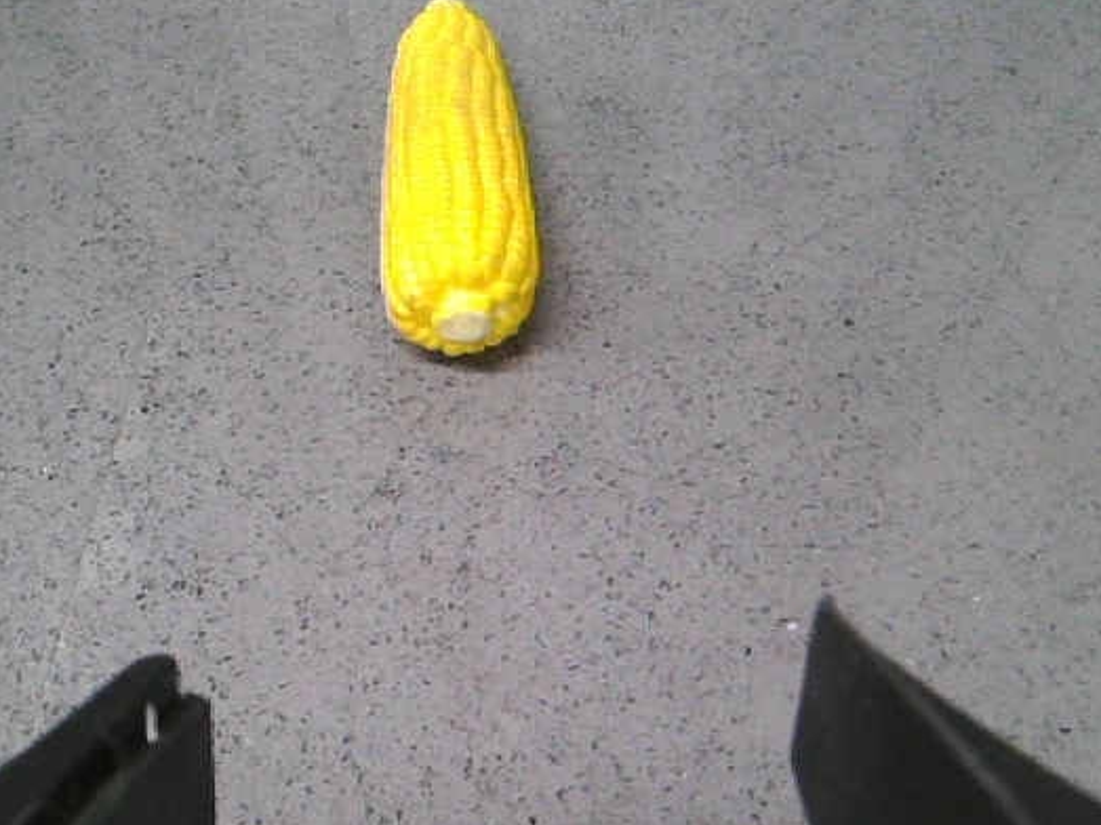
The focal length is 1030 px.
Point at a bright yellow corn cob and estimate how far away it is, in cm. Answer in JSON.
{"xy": [457, 211], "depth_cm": 32.5}
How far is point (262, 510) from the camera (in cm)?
31.0
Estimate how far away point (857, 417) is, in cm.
33.3
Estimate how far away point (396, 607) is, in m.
0.29
